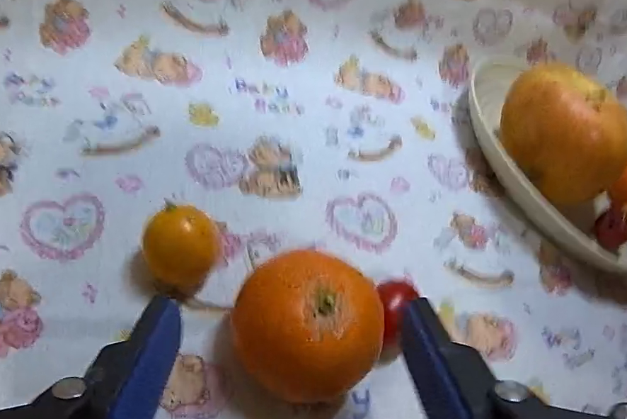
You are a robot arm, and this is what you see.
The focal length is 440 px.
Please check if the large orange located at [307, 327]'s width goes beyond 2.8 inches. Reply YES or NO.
NO

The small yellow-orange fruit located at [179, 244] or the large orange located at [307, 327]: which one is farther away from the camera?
the small yellow-orange fruit

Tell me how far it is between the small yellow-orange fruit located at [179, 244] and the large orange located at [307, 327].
roughly 5.2 centimetres

